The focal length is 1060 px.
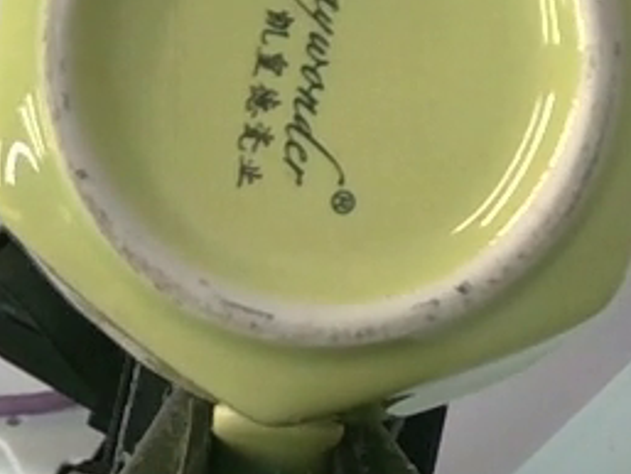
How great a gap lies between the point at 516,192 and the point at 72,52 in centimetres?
3.9

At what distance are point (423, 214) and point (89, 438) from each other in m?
0.290

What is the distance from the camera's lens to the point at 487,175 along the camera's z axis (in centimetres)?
9.1

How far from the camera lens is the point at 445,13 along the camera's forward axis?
92 mm

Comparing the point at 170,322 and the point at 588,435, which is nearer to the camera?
the point at 170,322

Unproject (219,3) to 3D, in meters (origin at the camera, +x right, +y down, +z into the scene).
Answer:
(-0.008, -0.020, 0.092)

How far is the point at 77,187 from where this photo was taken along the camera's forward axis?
0.290ft

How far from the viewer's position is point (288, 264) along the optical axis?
0.090m

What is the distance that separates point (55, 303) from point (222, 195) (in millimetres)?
227

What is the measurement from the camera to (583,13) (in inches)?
3.57

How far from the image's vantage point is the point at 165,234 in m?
0.089

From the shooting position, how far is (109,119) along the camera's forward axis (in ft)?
0.295

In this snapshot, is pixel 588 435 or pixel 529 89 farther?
pixel 588 435

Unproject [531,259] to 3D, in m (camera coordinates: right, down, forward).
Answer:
(0.018, 0.002, 0.090)

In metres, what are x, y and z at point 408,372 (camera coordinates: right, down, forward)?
(0.008, 0.012, 0.092)

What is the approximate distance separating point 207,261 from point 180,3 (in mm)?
22

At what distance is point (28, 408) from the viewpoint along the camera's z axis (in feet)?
1.229

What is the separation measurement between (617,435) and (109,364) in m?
0.503

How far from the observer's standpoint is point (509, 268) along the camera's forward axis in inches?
3.52
